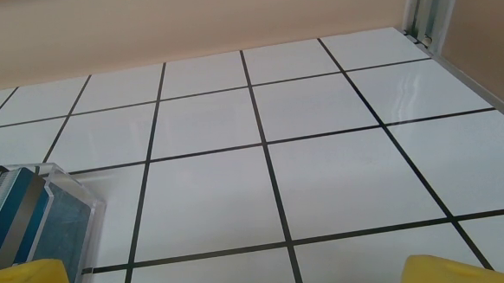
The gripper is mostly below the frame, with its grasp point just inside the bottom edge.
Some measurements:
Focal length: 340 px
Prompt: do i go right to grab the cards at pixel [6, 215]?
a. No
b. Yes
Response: a

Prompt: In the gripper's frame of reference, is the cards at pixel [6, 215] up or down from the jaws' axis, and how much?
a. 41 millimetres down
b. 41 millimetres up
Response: a

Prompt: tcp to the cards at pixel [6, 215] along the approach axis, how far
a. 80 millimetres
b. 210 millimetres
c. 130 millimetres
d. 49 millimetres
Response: a

